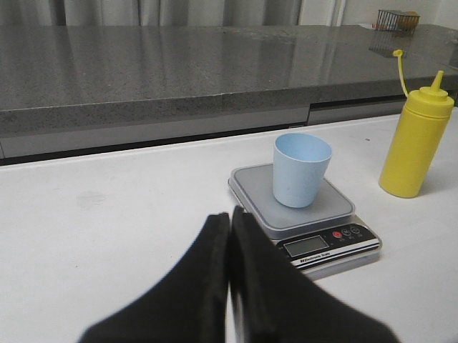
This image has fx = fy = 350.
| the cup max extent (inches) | 4 |
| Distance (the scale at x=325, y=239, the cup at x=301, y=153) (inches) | 5 |
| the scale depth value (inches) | 18 |
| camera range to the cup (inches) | 19 |
